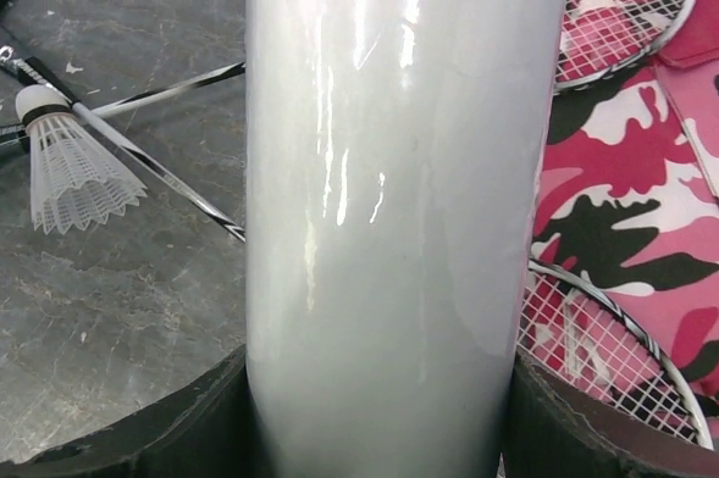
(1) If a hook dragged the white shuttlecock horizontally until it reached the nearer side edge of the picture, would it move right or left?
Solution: left
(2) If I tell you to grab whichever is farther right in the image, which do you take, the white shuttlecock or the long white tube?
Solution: the long white tube
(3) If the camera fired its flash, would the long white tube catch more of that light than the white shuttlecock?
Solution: yes
